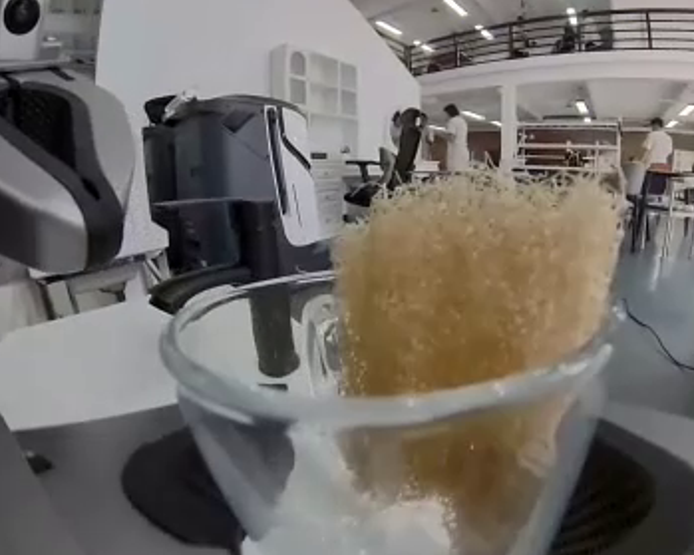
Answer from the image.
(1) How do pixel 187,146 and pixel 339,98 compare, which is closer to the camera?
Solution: pixel 187,146
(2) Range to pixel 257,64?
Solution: roughly 245 centimeters
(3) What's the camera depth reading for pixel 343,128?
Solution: roughly 319 centimeters
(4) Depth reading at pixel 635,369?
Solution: roughly 79 centimeters
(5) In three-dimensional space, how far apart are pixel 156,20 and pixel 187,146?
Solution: roughly 148 centimeters
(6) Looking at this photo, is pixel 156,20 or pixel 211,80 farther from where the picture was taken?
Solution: pixel 211,80
